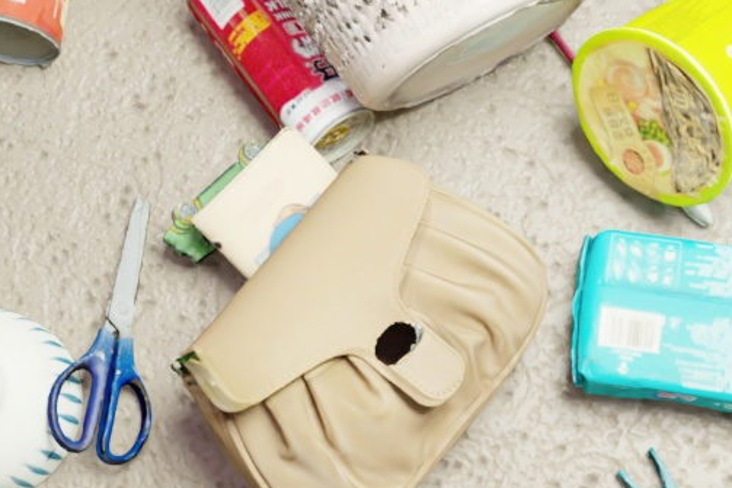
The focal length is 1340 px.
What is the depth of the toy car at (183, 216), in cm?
80.5
